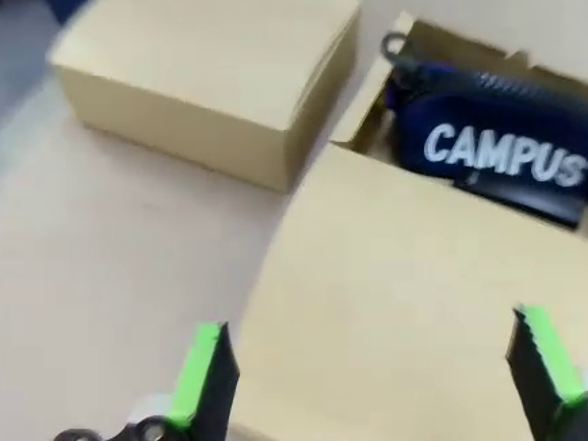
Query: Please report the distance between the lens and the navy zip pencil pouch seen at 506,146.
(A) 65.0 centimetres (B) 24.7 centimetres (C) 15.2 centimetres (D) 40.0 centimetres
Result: (D)
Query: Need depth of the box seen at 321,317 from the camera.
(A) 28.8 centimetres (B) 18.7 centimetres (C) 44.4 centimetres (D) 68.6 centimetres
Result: (A)
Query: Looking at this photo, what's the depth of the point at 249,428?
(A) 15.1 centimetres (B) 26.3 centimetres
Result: (B)
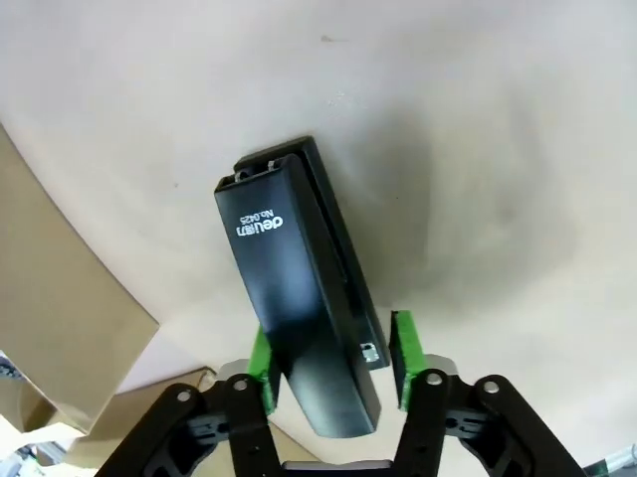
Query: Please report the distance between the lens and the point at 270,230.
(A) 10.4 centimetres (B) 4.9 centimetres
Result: (A)
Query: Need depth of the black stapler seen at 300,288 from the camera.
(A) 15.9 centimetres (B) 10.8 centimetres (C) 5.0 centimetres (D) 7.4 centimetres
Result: (B)
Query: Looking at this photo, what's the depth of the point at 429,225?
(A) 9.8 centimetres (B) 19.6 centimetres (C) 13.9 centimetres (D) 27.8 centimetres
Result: (C)
